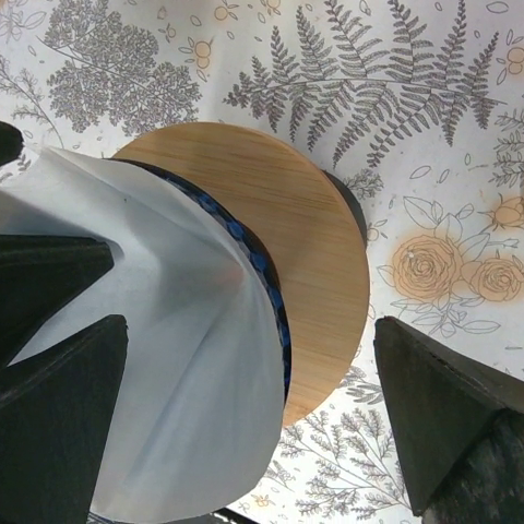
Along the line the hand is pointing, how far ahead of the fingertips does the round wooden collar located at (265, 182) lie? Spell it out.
four centimetres
